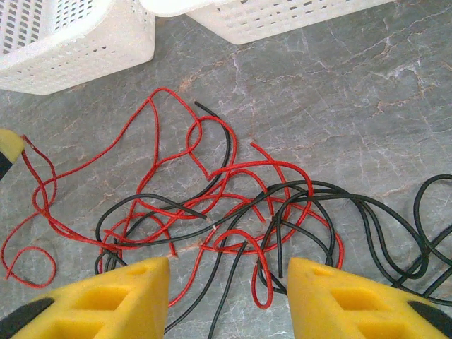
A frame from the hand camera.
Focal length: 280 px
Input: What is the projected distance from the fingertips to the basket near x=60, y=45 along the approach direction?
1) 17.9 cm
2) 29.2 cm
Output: 1
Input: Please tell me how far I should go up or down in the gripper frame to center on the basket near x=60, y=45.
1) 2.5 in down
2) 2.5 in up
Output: 2
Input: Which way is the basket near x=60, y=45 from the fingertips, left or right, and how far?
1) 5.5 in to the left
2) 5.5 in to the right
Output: 1
